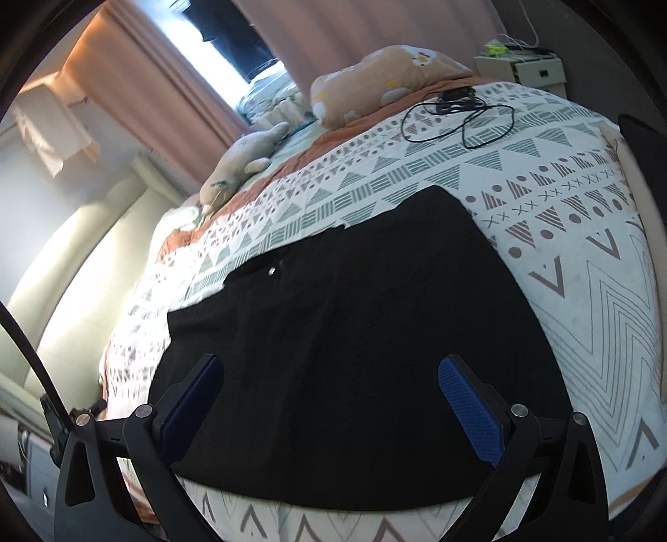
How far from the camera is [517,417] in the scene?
6.2cm

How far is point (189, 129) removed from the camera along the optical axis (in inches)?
51.15

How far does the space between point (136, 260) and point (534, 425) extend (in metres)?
1.557

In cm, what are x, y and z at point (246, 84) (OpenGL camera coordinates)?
(-61.8, 145.6, -138.1)

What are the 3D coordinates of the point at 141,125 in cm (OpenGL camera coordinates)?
(-134.4, 112.9, -118.5)

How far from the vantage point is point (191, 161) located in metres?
1.478

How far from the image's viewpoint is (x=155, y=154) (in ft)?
4.633

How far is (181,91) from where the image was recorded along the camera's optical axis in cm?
107.3

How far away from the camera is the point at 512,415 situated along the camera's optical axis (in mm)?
64

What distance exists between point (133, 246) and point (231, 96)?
1.088m

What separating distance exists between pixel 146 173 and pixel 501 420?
210.2cm

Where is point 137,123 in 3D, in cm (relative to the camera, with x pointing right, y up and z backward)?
(-137.5, 114.5, -116.6)

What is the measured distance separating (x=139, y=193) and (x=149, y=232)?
0.348 meters

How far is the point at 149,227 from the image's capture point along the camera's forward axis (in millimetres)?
1286

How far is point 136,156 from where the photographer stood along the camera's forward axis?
1.322m

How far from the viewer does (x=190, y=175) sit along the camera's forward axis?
1555mm
